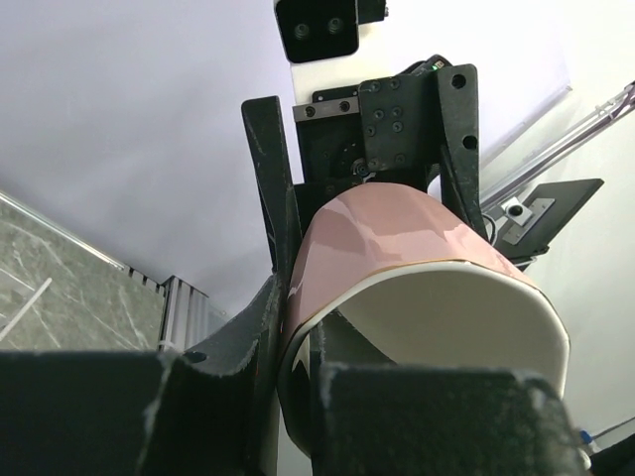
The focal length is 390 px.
distance point (316, 84) and point (568, 120)
Answer in mm. Approx. 848 mm
Estimate the distance that separates point (594, 214) and point (512, 25). Answer in mm. Approx. 612 mm
Please estimate how far point (81, 192) lies from point (25, 349). Answer in mm. Approx. 283 mm
Need depth of point (316, 84) from the camera. Answer in mm. Approx. 225 mm
